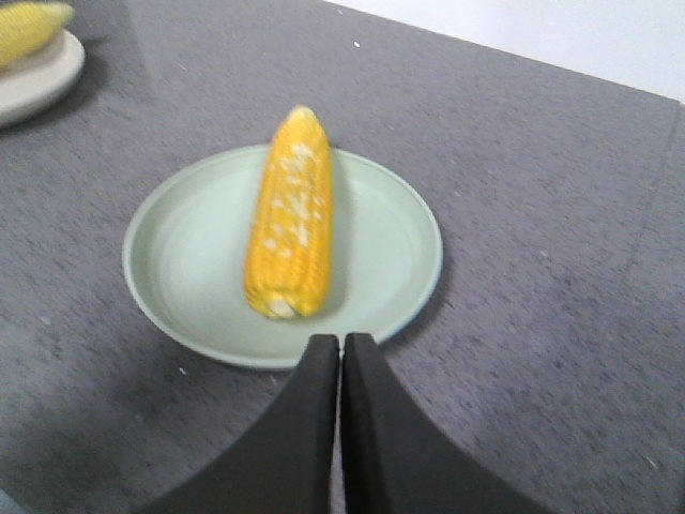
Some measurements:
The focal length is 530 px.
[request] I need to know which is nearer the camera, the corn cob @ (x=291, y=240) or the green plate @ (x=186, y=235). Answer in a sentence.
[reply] In the comparison between the corn cob @ (x=291, y=240) and the green plate @ (x=186, y=235), the closer to the camera is the corn cob.
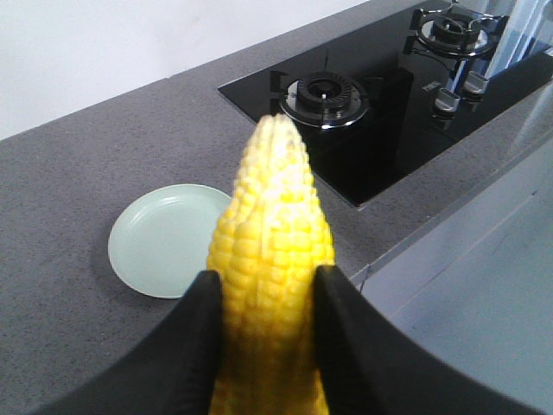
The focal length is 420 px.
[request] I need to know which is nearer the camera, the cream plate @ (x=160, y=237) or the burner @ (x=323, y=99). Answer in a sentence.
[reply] In the comparison between the cream plate @ (x=160, y=237) and the burner @ (x=323, y=99), the closer to the camera is the cream plate.
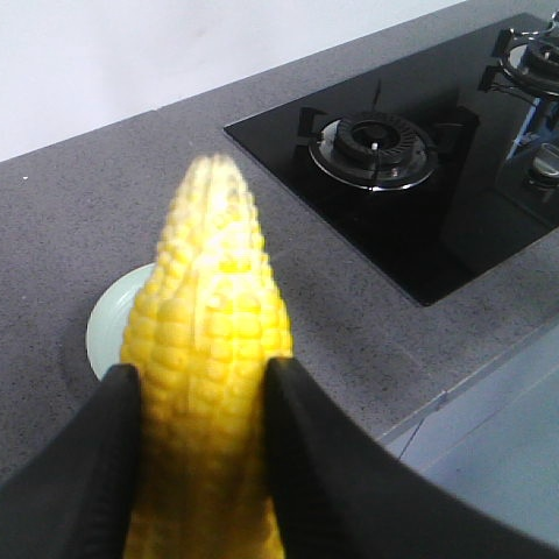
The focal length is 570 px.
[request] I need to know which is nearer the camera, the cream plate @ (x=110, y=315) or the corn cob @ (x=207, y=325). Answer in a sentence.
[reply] In the comparison between the cream plate @ (x=110, y=315) and the corn cob @ (x=207, y=325), the closer to the camera is the corn cob.
